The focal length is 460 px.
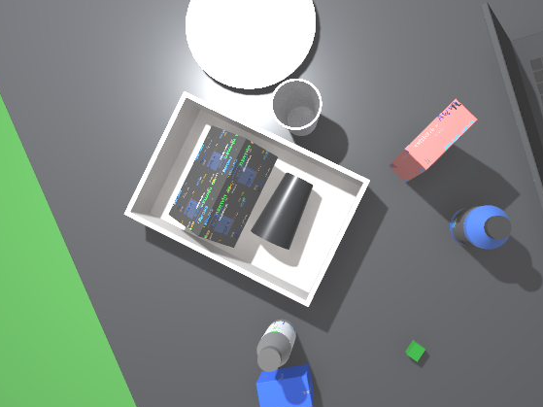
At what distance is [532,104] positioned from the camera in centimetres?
67.5

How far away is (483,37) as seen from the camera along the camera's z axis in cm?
70.1

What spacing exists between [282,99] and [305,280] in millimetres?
279

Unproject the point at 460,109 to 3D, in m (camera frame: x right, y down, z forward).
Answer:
(0.228, -0.113, 0.539)

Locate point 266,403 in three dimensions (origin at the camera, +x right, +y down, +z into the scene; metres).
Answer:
(-0.006, 0.292, 0.668)

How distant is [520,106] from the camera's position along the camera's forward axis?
20.32 inches

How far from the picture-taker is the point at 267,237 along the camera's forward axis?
2.186 ft

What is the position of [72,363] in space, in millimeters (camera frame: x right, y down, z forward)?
(-630, 510, 1511)

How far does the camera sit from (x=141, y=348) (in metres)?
0.755

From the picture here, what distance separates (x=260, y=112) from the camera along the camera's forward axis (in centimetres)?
74.5

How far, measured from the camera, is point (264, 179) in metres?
0.675

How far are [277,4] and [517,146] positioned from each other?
44.0 cm

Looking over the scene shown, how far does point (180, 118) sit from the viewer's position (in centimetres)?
69.9

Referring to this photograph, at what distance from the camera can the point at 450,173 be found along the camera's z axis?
69.9 cm

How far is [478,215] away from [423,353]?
230mm
